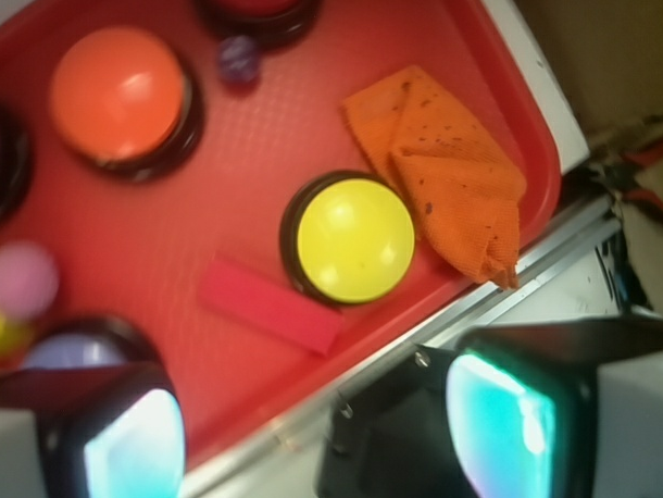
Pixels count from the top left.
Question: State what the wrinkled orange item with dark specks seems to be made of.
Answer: It seems to be made of soft, textured fabric.

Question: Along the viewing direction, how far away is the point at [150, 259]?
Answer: Around 222 millimetres.

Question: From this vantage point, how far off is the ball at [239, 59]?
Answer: Around 206 millimetres.

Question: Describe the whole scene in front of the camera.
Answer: A red tray holds several round, dome-topped buttons, a crumpled orange cloth, a red rectangular block and some small balls. Gripper fingers with a glowing blue-green look show at the bottom edge, and a metal rail runs beside the tray.

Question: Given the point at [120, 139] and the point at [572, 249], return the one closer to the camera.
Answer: The point at [120, 139].

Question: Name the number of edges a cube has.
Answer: A cube has 12 edges.

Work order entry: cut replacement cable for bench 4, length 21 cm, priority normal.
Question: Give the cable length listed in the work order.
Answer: 21 cm

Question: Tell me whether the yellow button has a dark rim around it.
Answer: Yes, it does.

